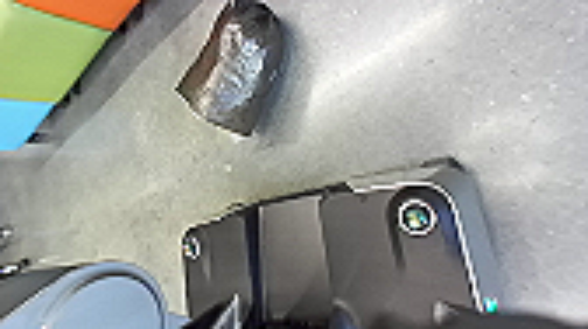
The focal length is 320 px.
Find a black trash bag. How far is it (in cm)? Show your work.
Pixel: (243, 75)
Edges: (205, 48), (270, 81)
Apparent size = √((270 − 205)² + (81 − 48)²) = 73 px
Real size ≈ 19.1 cm
Depth = focal length × real size / apparent size = 320 × 19.1 / 73 = 83.7 cm
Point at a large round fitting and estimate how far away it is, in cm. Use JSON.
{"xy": [414, 218], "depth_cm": 47.8}
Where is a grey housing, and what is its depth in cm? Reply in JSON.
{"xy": [99, 299], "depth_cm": 30.4}
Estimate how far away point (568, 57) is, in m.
0.605
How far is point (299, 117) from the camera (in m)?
0.923
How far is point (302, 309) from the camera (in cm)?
63.3
